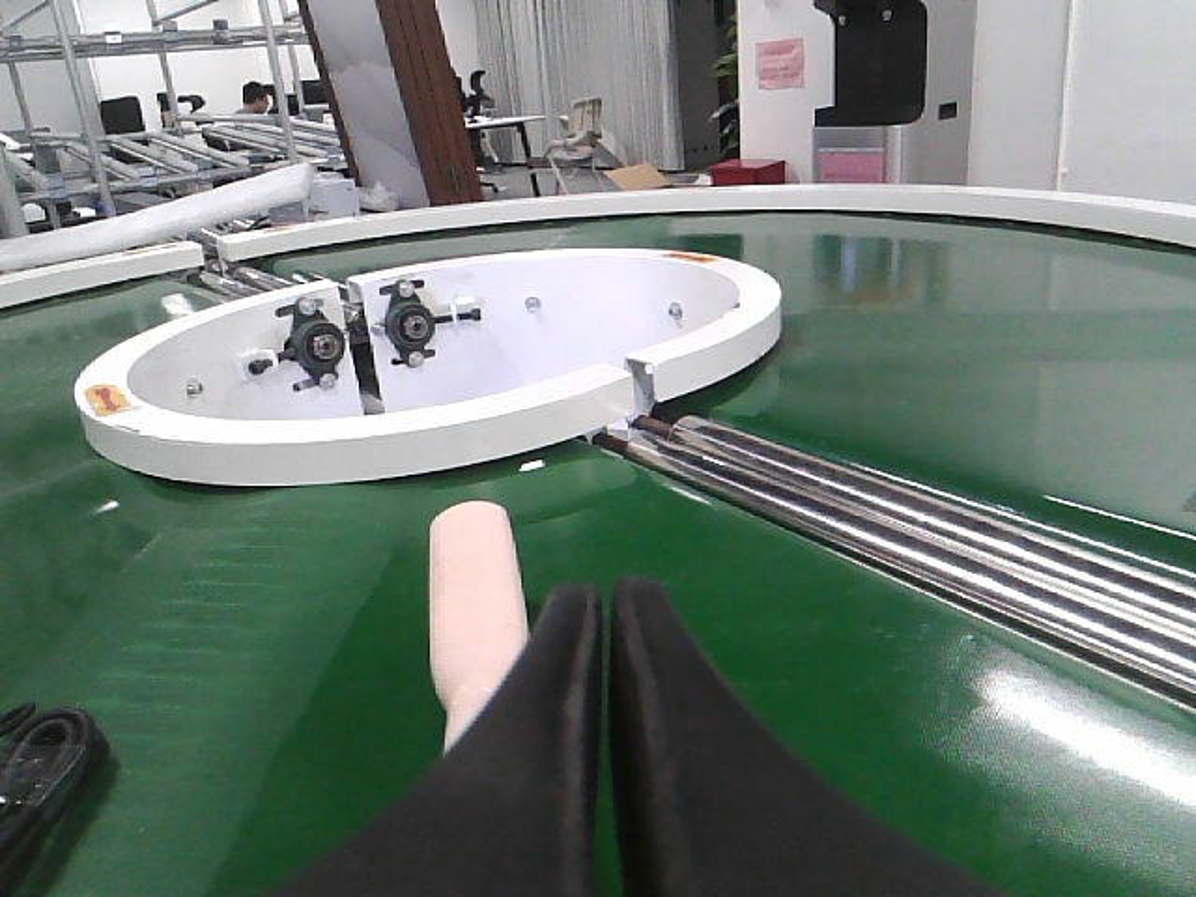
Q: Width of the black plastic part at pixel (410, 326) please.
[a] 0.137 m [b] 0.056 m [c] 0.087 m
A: b
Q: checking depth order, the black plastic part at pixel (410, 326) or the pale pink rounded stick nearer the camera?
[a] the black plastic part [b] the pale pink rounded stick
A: b
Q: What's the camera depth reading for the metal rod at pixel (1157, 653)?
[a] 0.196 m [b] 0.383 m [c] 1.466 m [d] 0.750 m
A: b
